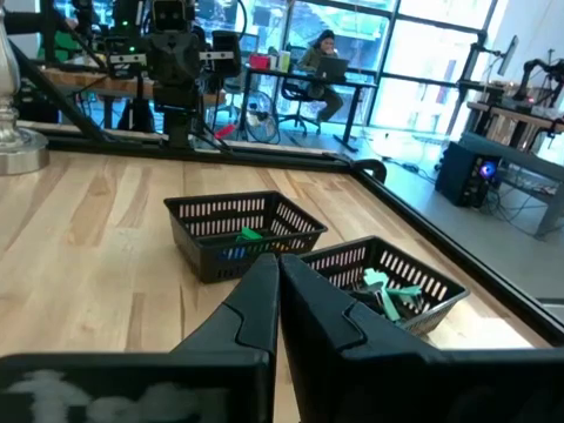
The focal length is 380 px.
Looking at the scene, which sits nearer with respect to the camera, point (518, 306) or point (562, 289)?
point (518, 306)

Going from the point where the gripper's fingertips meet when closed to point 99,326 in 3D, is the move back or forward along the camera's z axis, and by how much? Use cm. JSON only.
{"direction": "forward", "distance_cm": 19.4}

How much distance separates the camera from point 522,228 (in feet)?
10.58

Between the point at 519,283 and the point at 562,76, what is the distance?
175.2 centimetres

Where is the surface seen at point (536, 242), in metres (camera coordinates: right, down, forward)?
(1.893, 0.233, 3.011)

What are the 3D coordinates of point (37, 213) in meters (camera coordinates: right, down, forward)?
(-0.303, 0.002, 0.448)

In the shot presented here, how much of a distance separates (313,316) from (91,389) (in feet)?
0.15

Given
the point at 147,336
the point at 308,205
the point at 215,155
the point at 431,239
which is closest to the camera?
the point at 147,336

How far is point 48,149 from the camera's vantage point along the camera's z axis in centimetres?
65.1

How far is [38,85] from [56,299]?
17.67 inches

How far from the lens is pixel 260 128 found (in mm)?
3859

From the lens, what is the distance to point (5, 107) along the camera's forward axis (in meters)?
0.53

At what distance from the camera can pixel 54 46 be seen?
161.8 cm

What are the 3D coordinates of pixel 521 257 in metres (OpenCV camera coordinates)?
(1.602, 0.313, 2.704)

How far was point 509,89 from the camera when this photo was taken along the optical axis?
11.129 feet

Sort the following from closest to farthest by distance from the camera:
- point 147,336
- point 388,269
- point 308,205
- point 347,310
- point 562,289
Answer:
point 347,310
point 147,336
point 388,269
point 308,205
point 562,289

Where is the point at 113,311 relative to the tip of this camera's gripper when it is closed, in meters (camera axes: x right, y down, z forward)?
(-0.148, 0.069, 0.211)

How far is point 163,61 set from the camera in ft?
1.58

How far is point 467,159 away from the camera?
3326 mm

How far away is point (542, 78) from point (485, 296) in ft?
11.68

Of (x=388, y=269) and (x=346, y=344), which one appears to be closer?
(x=346, y=344)

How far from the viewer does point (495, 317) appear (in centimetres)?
42.7

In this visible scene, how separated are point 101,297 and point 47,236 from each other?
0.425 ft

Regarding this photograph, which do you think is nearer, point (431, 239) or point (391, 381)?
point (391, 381)

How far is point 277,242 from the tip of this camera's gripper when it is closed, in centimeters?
30.3

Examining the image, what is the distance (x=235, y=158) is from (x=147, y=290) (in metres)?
0.44

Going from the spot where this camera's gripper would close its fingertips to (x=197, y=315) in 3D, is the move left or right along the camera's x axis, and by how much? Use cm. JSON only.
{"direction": "left", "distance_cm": 7.7}
